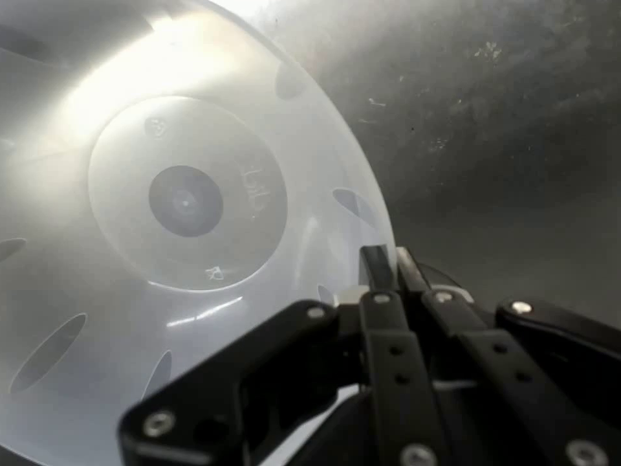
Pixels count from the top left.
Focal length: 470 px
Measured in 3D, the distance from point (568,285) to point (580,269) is 0.011m.
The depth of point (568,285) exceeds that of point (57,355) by 0.035m.
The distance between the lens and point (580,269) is 0.250m.
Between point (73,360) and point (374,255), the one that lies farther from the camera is point (73,360).
